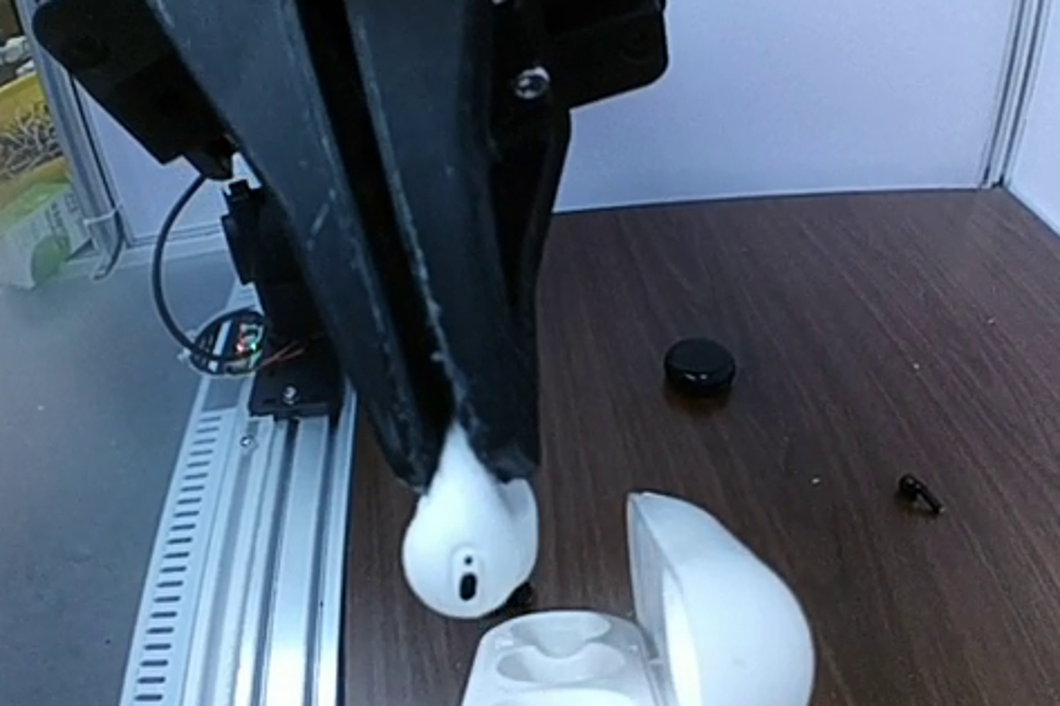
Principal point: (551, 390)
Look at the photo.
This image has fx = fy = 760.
**Question:** Tell me the x, y and z of the black round puck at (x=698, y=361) as seen from the camera, in centimetres, with x right, y up, z backward.
**Answer:** (10.1, 1.9, -51.6)

**Question:** Report the vector from the camera to the earbud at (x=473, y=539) as three numbers in centimetres, with axes x right, y up, z backward.
**Answer:** (-0.8, -1.5, -7.5)

